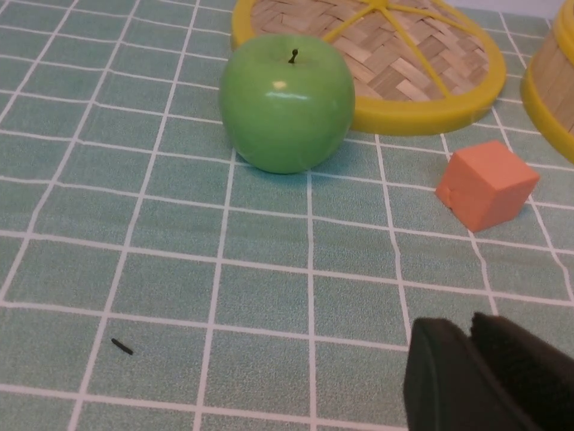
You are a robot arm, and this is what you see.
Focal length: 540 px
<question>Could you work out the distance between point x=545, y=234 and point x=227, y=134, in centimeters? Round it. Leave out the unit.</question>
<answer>20</answer>
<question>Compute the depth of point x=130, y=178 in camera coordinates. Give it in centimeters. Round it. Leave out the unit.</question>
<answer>31</answer>
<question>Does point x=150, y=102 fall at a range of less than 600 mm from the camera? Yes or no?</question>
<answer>Yes</answer>
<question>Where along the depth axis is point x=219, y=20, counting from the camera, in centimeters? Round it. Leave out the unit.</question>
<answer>45</answer>
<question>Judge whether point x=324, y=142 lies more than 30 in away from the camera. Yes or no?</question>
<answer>No</answer>
